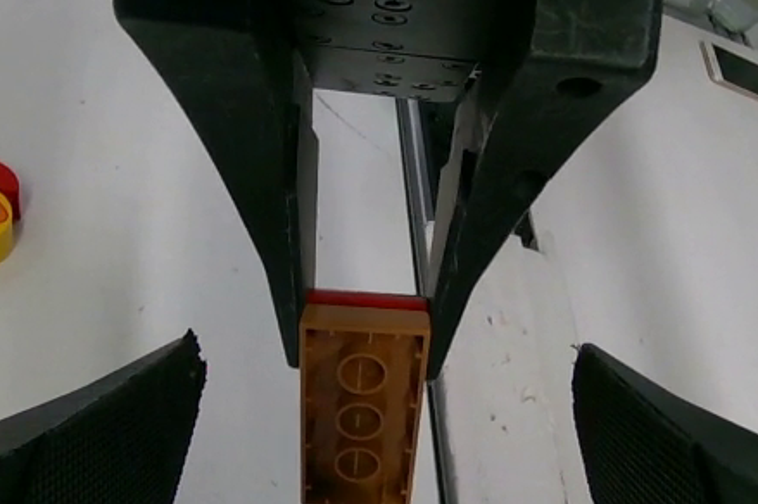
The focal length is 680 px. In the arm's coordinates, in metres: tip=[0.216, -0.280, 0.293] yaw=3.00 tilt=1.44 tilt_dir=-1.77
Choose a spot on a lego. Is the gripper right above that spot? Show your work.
Lego: at (365, 354)
Going straight down, the gripper lands at: (335, 404)
Gap right in the image ~ 0.002 m
Gap up in the image ~ 0.007 m
Image right, in the arm's axes = (cos(yaw), sin(yaw)) = (cos(3.00), sin(3.00)) = (-0.990, 0.141)
Image up, in the arm's axes = (-sin(yaw), cos(yaw)) = (-0.141, -0.990)
Move = gap right * image right + gap up * image up = 0.002 * (-0.990, 0.141) + 0.007 * (-0.141, -0.990) = (-0.003, -0.007) m
New position = tip + move = (0.216, -0.280) + (-0.003, -0.007) = (0.213, -0.287) m
Length of the move = sqrt((-0.003)**2 + (-0.007)**2) = 0.008 m
Lined up (within 0.02 m)? 0.008 < 0.02, so yes
